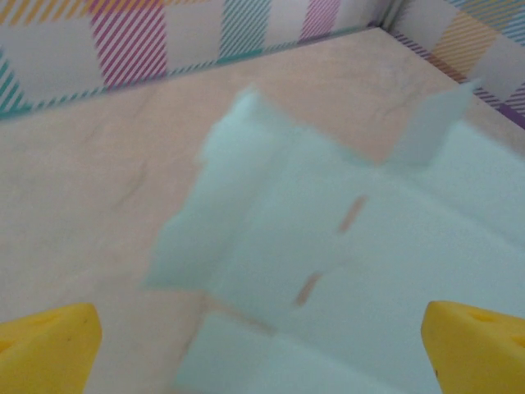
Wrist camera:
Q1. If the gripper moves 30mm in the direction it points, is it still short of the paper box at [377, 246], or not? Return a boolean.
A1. true

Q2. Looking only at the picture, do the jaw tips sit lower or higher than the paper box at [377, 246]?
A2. lower

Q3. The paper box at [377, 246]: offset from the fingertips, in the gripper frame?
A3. right 6.0cm, down 2.0cm and forward 6.6cm

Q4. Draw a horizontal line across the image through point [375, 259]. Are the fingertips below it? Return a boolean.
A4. true

